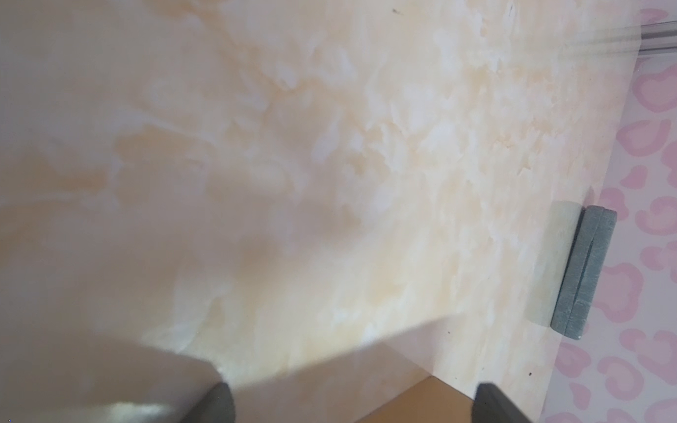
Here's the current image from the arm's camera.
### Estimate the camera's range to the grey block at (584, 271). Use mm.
402mm

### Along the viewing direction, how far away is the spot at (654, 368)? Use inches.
18.9in

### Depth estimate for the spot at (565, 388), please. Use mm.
549mm

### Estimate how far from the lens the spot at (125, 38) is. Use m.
0.067m

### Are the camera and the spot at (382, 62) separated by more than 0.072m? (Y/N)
Y

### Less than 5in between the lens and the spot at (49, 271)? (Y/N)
Y

